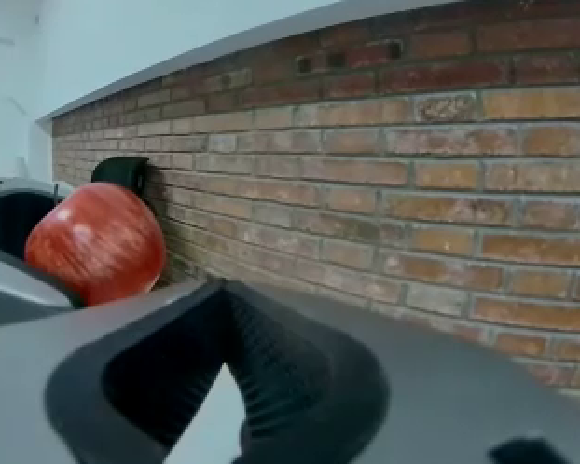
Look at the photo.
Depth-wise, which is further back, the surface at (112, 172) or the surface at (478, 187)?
surface at (112, 172)
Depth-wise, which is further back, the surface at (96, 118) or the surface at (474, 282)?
surface at (96, 118)
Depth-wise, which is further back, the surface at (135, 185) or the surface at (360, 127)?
surface at (135, 185)
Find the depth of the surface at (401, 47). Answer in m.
0.430
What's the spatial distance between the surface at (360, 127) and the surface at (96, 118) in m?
1.307
